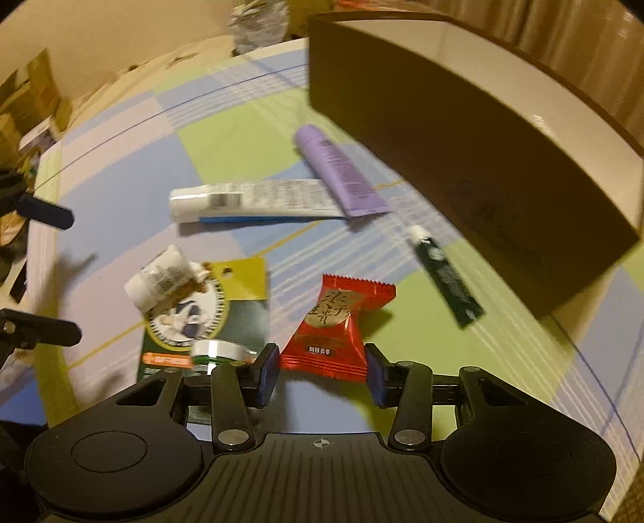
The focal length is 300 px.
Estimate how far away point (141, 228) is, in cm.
22.4
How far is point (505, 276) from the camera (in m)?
0.21
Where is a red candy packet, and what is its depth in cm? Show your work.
Pixel: (336, 329)
Edge pixels: (319, 376), (355, 278)
Span in the image = √((355 − 319)² + (376 − 278)²) = 104 px
Real span ≈ 5.2 cm
Distance = focal length × real span / span in the image = 300 × 5.2 / 104 = 15.0 cm
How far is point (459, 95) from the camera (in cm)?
15.6
